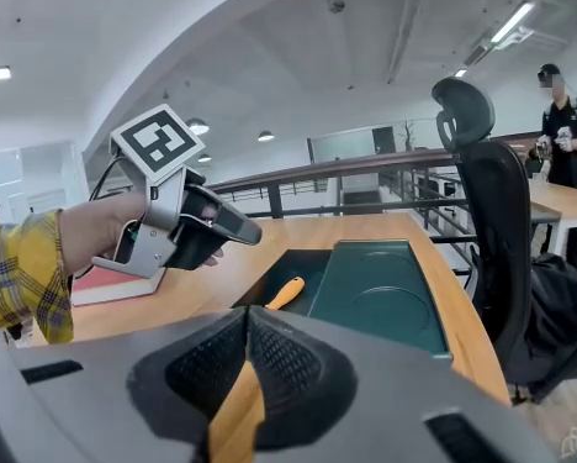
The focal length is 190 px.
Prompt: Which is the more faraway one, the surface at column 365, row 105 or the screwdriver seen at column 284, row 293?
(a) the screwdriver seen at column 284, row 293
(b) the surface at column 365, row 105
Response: b

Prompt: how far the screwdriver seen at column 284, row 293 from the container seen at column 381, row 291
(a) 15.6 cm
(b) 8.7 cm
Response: a

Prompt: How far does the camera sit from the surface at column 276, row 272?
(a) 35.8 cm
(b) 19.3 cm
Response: a

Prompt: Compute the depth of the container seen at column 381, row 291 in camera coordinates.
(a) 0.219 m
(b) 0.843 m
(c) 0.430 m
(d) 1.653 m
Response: a

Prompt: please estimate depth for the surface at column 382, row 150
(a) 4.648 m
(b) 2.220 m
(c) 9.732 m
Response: a

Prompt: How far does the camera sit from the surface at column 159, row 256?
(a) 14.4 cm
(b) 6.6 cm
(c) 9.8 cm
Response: a

